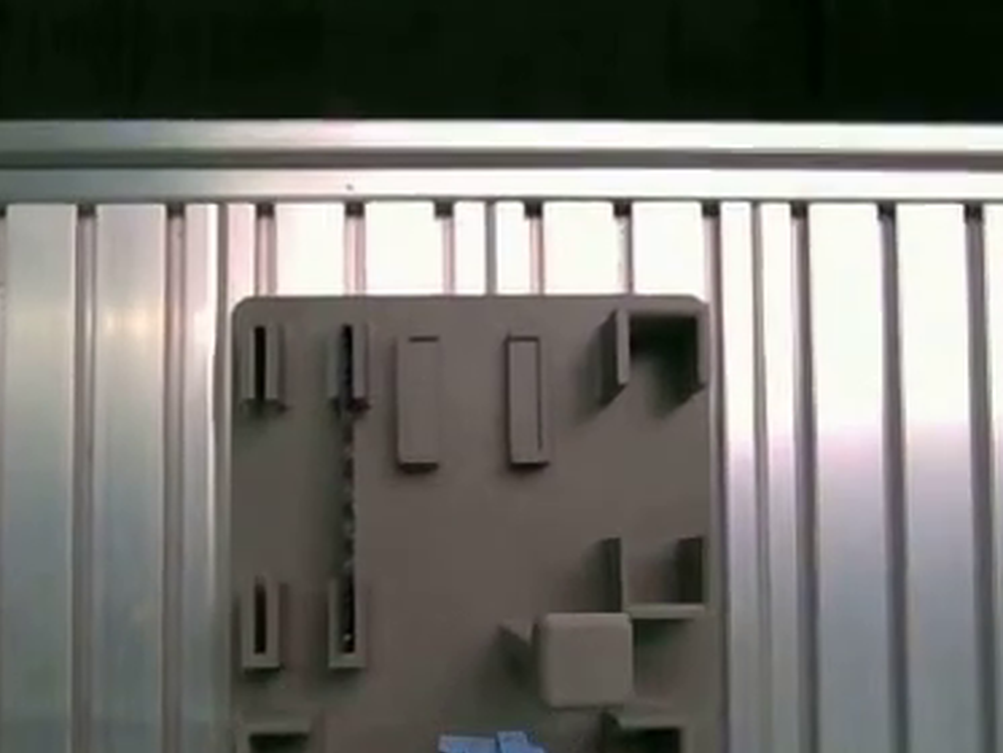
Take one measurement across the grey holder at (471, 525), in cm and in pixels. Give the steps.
Physical size ~ 20.1 cm
Opposite edges: (229, 552), (713, 541)
Apparent size = sqrt((713 - 229)**2 + (552 - 541)**2) = 484 px
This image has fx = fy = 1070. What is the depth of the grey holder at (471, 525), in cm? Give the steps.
Distance from the camera = focal length * physical size / apparent size = 1070 * 20.1 / 484 = 44.4 cm
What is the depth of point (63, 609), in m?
0.46
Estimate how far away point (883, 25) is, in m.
1.30
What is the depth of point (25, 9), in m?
1.29
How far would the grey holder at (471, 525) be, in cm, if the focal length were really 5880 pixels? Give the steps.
Distance from the camera = focal length * physical size / apparent size = 5880 * 20.1 / 484 = 244.2 cm
